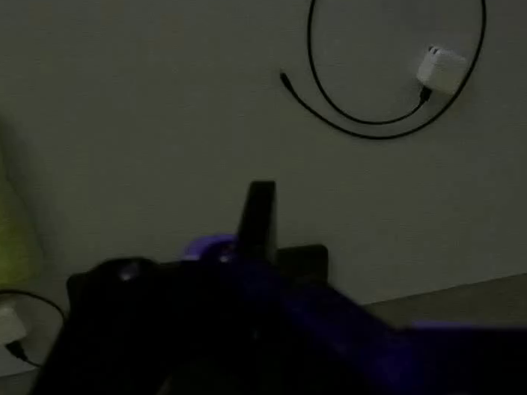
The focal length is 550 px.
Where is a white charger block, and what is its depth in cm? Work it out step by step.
Position in the image: (442, 69)
Opposite edges: (422, 60), (462, 80)
Apparent span = sqrt((462 - 422)**2 + (80 - 60)**2) = 45 px
Physical span ~ 5.3 cm
Distance from the camera = focal length * physical span / apparent span = 550 * 5.3 / 45 = 64.8 cm
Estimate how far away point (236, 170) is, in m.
0.641
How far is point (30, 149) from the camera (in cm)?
57.5
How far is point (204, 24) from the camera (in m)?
0.569
